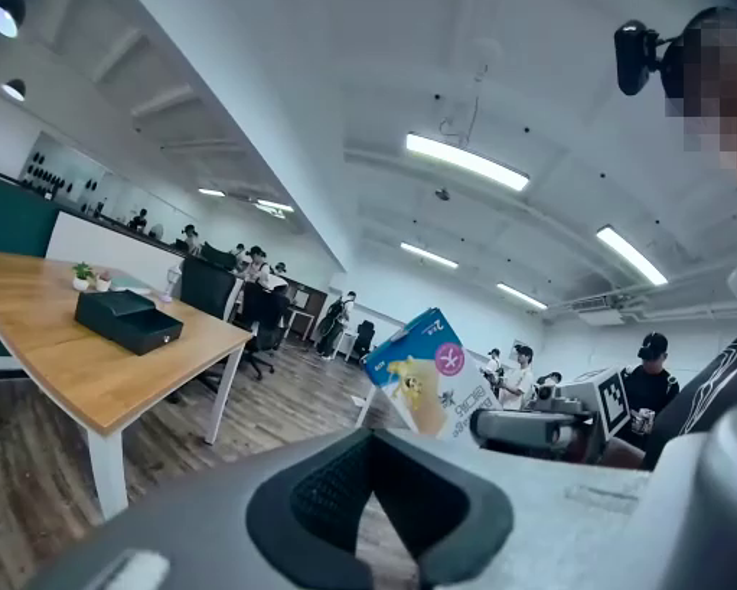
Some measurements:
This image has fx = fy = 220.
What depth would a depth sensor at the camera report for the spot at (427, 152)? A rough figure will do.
1.9 metres

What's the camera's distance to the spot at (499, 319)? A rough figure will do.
4.8 metres

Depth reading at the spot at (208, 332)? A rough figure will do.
0.8 metres

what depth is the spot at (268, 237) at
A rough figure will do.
5.4 metres

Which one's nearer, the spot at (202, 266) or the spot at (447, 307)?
the spot at (202, 266)

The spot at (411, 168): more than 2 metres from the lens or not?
yes

